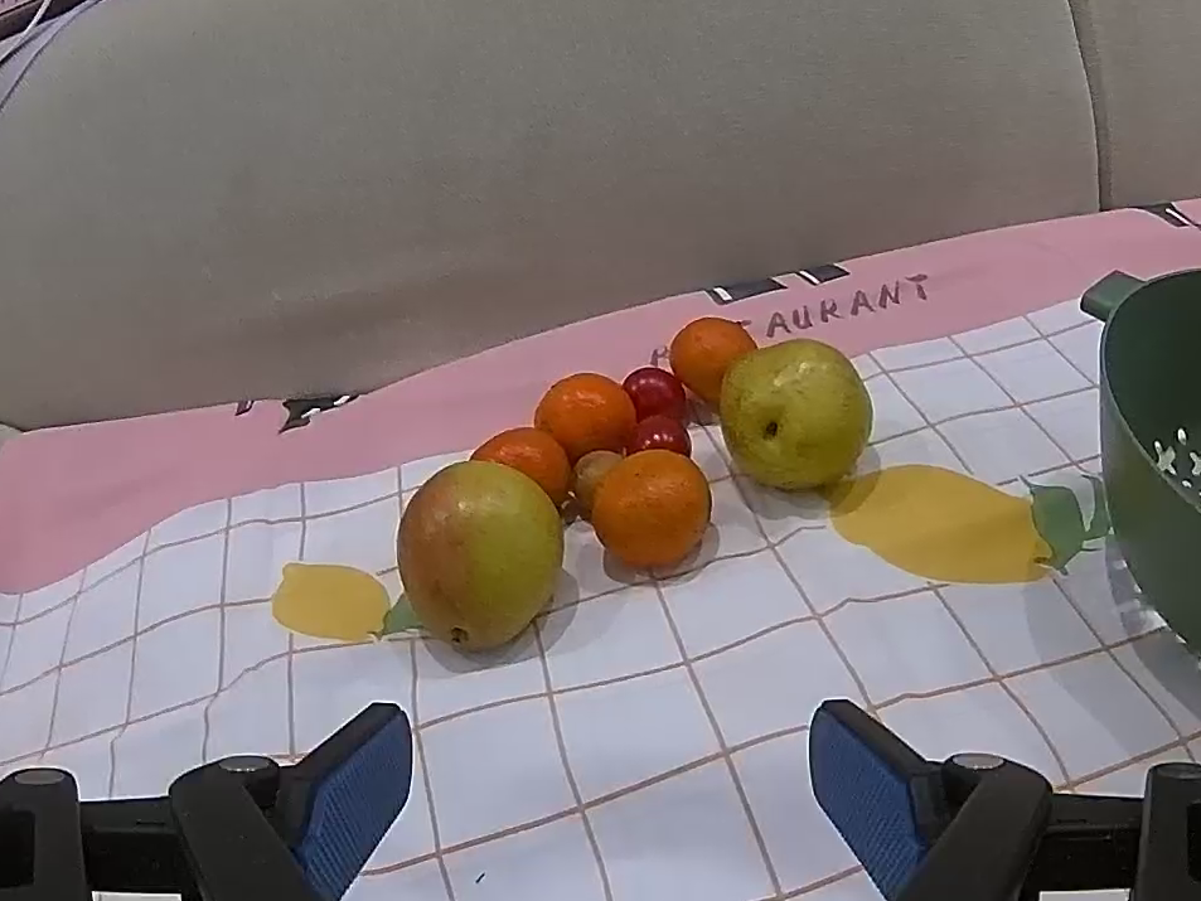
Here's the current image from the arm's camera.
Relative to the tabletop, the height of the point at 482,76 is thirteen centimetres.
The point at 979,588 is zero centimetres above the tabletop.
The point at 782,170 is five centimetres above the tabletop.
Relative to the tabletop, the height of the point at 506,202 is six centimetres.
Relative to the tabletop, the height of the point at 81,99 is nineteen centimetres.
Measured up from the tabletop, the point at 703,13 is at fifteen centimetres.
